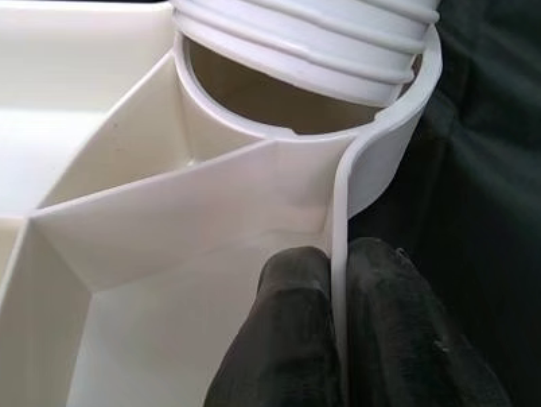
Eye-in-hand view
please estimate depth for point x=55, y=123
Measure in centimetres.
16.2cm

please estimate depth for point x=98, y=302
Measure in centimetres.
12.8cm

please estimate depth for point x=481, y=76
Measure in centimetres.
16.3cm

